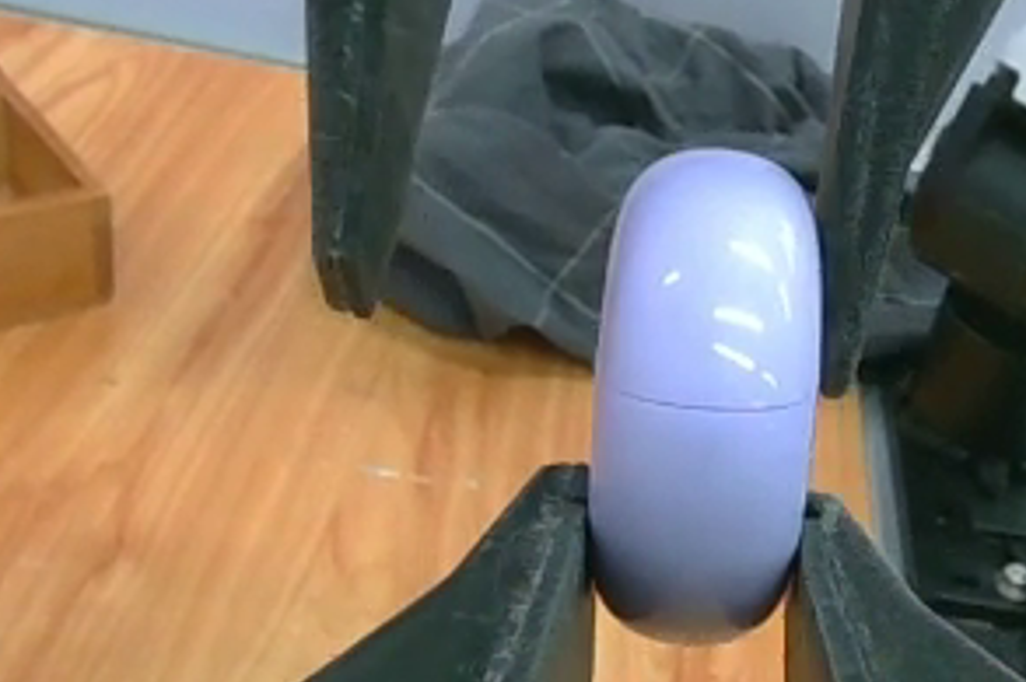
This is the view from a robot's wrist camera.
**To put the lilac earbud near column 712, row 327 at the image centre by sliding the object itself, should it move left or right?**
Left

**With the gripper at the image centre, which of its sides is more likely to bump the lilac earbud near column 712, row 327, right or left?**
Right

